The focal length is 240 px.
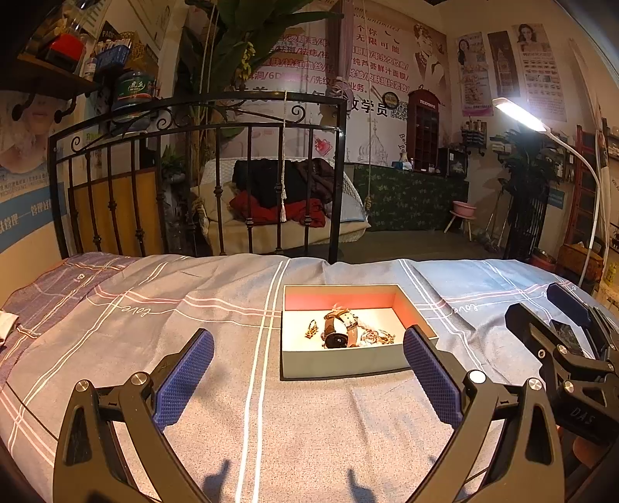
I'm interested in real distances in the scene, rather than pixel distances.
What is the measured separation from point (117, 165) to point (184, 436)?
95.0cm

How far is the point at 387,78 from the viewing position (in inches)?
88.85

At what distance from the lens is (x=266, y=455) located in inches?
6.14

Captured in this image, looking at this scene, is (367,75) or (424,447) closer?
(424,447)

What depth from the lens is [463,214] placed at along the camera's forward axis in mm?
2426

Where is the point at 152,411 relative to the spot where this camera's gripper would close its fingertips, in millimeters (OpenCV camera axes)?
(-47, 10, -82)

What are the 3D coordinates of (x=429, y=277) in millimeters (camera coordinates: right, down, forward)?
(276, 38, 495)

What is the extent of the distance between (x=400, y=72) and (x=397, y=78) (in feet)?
0.400

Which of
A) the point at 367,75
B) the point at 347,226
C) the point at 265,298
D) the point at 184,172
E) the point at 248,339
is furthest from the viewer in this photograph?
the point at 367,75

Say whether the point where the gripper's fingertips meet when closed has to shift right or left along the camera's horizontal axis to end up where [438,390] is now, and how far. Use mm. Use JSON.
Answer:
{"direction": "right", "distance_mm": 45}

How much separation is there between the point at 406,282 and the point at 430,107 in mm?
3231

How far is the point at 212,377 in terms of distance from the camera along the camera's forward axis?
0.767ft

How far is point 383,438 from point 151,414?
0.707 ft

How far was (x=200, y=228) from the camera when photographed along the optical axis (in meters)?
1.308

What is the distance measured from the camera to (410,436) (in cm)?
17.3

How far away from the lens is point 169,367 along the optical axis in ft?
0.227

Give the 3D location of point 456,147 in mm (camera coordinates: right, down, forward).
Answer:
(2114, -1622, 2644)

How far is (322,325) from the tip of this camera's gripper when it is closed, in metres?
0.237

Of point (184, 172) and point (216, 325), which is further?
point (184, 172)

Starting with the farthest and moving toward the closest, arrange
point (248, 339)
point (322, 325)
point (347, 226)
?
point (347, 226), point (322, 325), point (248, 339)

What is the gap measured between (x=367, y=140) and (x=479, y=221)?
1.806m

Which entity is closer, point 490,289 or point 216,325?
point 216,325

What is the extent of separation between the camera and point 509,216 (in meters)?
1.984

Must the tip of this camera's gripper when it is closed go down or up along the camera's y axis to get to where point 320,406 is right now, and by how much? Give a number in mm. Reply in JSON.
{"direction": "down", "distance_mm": 119}

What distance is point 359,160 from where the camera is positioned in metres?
2.615

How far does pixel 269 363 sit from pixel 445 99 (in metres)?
3.932

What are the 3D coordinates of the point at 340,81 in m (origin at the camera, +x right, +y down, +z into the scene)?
(0.323, -1.857, 1.936)
